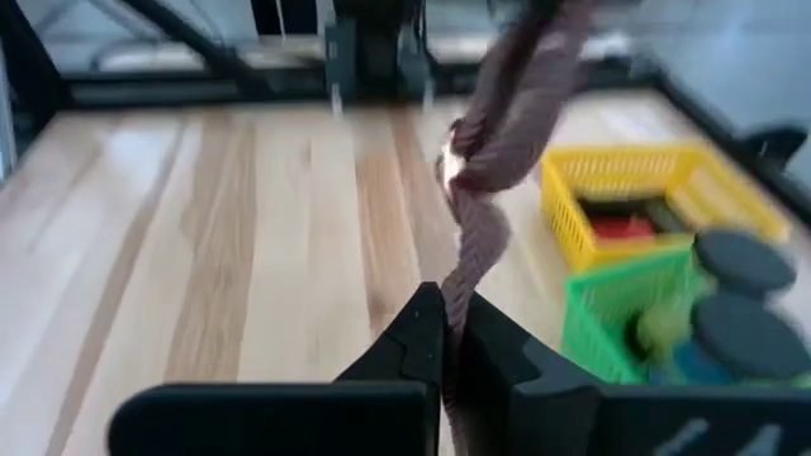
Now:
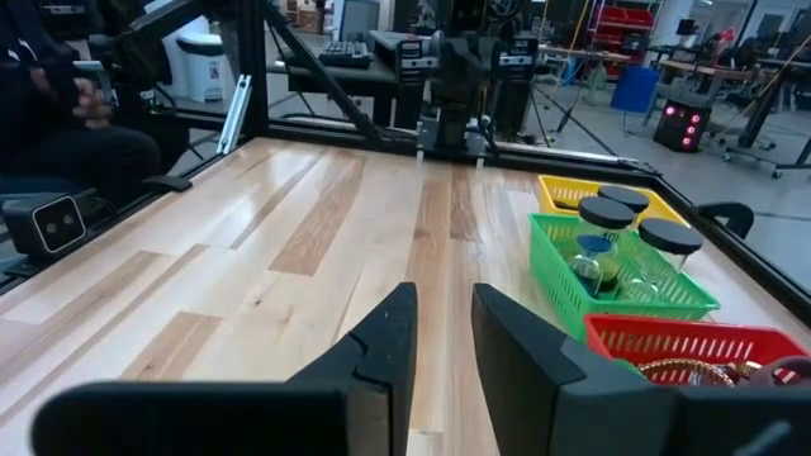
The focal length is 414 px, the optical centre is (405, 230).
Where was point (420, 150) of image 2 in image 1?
[334, 93]
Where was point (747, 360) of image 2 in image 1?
out of view
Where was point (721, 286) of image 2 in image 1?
[804, 294]
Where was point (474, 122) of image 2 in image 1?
[409, 32]
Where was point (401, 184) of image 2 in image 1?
[321, 179]
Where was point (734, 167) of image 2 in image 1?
out of view
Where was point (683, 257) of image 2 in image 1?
out of view
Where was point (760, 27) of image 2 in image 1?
out of view
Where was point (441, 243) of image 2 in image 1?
hidden
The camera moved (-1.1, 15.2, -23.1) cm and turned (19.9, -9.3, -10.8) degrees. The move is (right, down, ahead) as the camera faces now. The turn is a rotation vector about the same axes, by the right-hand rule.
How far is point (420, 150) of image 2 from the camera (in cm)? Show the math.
Match in image 1: (334, 93)
Lens distortion: small
Corrected for the turn = (334, 93) rotated by (-19.9, 9.3, 10.8) degrees = (416, 238)
Disparity in y = 238 − 150 = 88 px
Pixels from centre = 238 − 230 = 8 px
Depth = (focal length × move down − pixels from centre × move ahead) / disparity = (414 × 15.2 − 8 × (-23.1)) / 88 = (6292.8 − (-184.8)) / 88 = 6477.6 / 88 = 73.6 cm
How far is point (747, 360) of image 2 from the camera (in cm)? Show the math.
Match in image 1: out of view, so can't triangulate
Depth ≈ 30.4 cm
